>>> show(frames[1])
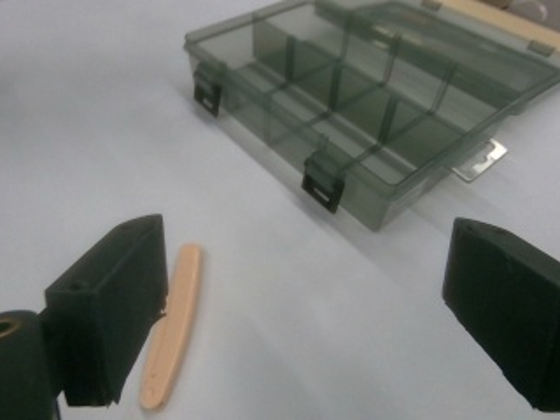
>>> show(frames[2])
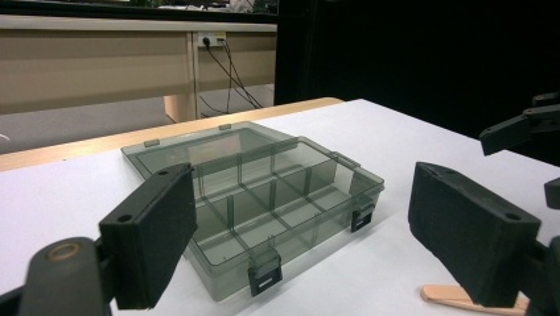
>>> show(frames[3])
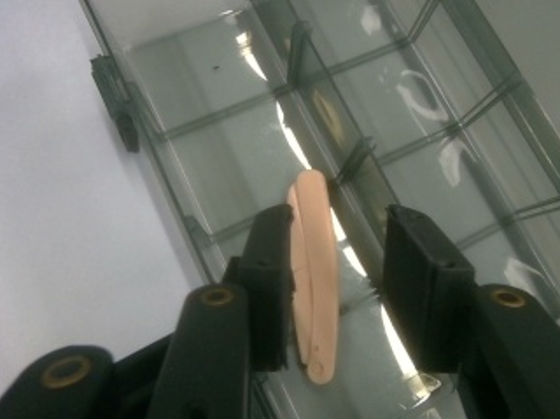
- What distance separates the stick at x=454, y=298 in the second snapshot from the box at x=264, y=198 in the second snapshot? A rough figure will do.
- 178 millimetres
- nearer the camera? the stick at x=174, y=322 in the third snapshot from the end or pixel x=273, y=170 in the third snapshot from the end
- the stick at x=174, y=322 in the third snapshot from the end
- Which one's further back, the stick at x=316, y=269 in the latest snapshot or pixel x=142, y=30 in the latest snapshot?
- pixel x=142, y=30 in the latest snapshot
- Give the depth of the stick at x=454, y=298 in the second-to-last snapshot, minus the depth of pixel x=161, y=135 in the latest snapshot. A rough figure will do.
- 54 millimetres
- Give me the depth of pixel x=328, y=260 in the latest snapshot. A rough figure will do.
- 145 millimetres
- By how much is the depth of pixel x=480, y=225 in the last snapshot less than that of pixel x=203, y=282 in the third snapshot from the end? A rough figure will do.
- 37 millimetres
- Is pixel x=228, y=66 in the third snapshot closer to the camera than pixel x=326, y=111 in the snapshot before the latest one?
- yes
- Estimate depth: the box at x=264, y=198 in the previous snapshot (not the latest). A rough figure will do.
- 287 millimetres
